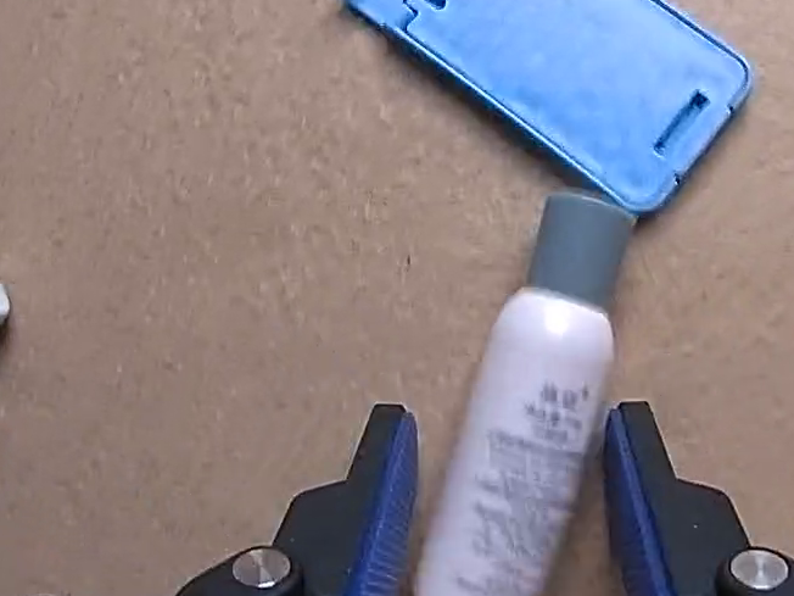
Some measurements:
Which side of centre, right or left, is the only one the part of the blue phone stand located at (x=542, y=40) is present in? right
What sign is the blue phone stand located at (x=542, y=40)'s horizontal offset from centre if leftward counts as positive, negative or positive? negative
